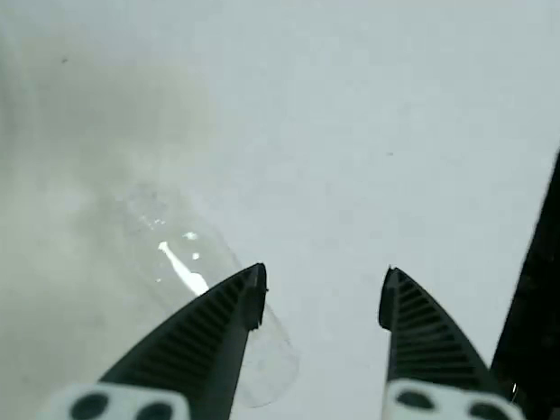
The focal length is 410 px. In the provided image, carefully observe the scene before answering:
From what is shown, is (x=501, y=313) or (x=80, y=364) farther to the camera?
(x=501, y=313)

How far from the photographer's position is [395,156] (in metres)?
0.237

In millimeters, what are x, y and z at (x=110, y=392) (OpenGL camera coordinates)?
(-31, -33, -75)

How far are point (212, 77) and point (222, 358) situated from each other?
12.4cm

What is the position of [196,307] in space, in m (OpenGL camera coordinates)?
(-0.022, -0.026, -0.109)

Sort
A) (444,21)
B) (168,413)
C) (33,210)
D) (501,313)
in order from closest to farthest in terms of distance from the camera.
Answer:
(168,413) → (33,210) → (444,21) → (501,313)

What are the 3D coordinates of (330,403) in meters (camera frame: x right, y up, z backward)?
(0.032, -0.123, -0.259)

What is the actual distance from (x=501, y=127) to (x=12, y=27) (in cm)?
28.0

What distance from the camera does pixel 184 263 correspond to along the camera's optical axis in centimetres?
19.0

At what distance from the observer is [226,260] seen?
20.0 centimetres

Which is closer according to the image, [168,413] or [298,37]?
[168,413]

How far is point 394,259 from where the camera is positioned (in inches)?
10.11

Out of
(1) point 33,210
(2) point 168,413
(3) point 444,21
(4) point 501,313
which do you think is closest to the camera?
(2) point 168,413

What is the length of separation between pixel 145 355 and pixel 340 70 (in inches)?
6.57

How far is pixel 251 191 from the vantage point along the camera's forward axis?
0.198m

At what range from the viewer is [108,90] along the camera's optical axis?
160 millimetres

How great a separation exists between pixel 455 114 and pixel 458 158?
2.9cm

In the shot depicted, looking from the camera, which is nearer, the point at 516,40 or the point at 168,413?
the point at 168,413

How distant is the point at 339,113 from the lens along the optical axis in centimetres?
21.2

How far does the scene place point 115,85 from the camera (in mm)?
161

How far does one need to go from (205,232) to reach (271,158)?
49 mm

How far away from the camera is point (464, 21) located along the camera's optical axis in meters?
0.240

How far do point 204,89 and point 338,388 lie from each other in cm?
19.7
